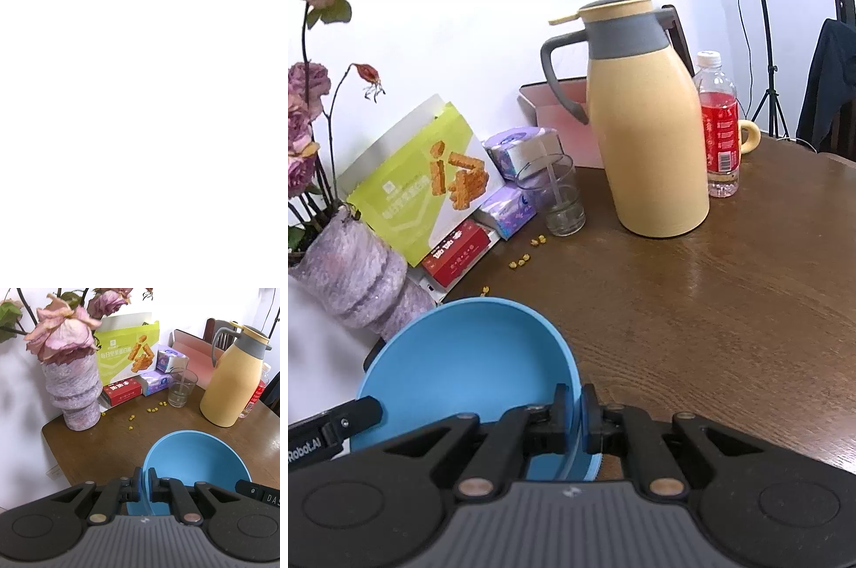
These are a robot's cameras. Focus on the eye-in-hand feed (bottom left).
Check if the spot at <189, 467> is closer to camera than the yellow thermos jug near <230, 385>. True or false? true
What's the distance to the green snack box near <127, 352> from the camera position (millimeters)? 414 millimeters
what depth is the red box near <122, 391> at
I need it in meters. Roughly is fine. 0.45 meters
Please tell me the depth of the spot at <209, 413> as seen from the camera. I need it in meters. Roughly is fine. 0.48 meters
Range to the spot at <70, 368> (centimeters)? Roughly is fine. 27 centimeters
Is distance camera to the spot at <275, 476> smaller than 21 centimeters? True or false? false
